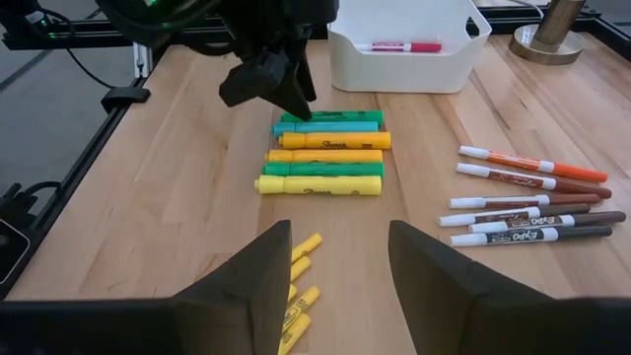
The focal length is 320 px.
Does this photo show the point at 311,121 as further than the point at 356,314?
Yes

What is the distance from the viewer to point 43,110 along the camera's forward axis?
186.5 centimetres

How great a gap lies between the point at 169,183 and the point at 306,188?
0.144 meters

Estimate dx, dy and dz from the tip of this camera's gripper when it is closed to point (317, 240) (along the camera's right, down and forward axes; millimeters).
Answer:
(-6, 32, 162)

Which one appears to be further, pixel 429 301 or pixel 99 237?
pixel 99 237

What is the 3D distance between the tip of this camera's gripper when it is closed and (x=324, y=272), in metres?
0.159

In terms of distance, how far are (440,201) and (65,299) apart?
0.328 metres

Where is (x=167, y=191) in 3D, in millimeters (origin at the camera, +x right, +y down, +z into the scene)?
(-146, 12, 321)

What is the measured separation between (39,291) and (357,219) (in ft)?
0.878

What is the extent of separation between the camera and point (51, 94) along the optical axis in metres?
1.987

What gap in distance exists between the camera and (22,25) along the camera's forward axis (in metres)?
0.527

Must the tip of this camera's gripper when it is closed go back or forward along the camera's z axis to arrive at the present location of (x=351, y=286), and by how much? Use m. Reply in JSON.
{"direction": "forward", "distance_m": 0.140}

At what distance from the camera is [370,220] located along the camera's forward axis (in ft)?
0.955

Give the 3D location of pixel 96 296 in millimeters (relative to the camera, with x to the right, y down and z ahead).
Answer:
(-170, 92, 249)

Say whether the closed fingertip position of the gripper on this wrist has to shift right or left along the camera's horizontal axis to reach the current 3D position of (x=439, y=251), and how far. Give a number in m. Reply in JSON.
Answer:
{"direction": "right", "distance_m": 0.021}

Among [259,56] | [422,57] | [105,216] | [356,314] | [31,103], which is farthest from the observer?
[31,103]

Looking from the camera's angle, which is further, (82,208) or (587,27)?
(587,27)

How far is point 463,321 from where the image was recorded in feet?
0.209

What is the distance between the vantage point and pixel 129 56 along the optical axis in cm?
53.3

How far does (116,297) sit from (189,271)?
2.22 inches

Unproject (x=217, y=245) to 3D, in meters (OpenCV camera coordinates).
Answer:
(-0.082, 0.057, 0.278)

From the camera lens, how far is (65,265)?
268 millimetres

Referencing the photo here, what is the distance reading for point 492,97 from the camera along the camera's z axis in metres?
0.419

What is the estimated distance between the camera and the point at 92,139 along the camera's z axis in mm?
377

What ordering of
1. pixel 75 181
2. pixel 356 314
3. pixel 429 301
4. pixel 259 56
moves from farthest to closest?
pixel 75 181 > pixel 259 56 > pixel 356 314 > pixel 429 301

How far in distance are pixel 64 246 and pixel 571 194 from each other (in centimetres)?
46.4

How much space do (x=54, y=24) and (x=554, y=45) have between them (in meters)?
0.823
